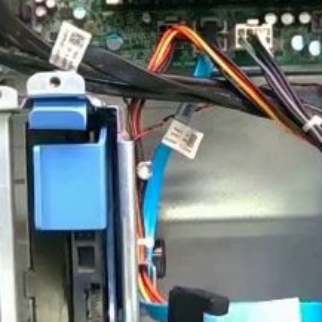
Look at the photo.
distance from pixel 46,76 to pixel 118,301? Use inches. 3.0
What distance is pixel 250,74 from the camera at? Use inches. 12.0
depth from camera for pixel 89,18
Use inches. 12.2
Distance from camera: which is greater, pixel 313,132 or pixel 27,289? pixel 313,132
